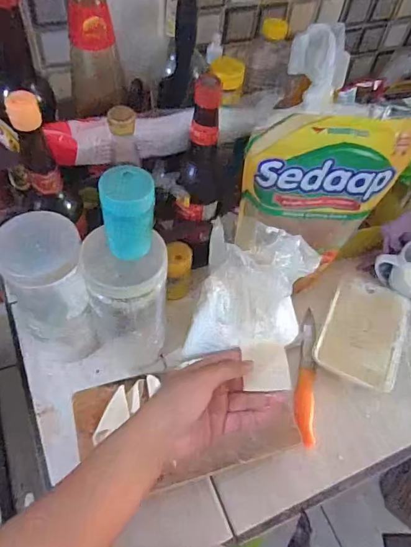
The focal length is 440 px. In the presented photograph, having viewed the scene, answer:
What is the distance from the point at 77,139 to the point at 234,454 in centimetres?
40.4

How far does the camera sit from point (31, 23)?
20.34 inches

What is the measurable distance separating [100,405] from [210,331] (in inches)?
6.47

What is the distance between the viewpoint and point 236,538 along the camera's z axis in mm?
510

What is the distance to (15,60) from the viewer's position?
1.504 ft

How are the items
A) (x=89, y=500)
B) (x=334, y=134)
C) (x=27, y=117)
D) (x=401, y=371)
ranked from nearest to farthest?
(x=89, y=500)
(x=27, y=117)
(x=334, y=134)
(x=401, y=371)

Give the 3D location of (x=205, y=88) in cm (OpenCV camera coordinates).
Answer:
(0.0, -21.0, 50.0)

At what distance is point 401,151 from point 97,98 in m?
0.370

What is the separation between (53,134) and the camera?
489 mm

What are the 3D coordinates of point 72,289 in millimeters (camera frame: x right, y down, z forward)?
(-158, 20, 524)

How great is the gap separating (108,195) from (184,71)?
225 mm

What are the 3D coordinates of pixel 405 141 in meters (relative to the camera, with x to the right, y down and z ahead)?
(0.232, -0.153, 0.510)

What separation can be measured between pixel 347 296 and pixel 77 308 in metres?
0.402

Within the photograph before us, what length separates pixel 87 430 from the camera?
0.495m

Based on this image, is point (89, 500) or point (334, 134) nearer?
point (89, 500)

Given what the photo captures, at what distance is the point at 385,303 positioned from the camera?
667 mm

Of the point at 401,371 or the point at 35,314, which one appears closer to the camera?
the point at 35,314

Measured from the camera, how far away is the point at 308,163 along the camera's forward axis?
52.1cm

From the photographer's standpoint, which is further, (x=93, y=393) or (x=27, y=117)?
(x=93, y=393)

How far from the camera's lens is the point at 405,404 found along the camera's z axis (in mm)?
598

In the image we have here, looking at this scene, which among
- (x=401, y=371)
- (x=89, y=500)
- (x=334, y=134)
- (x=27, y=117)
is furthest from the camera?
(x=401, y=371)

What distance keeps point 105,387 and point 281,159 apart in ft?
1.127

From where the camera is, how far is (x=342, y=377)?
2.029 ft
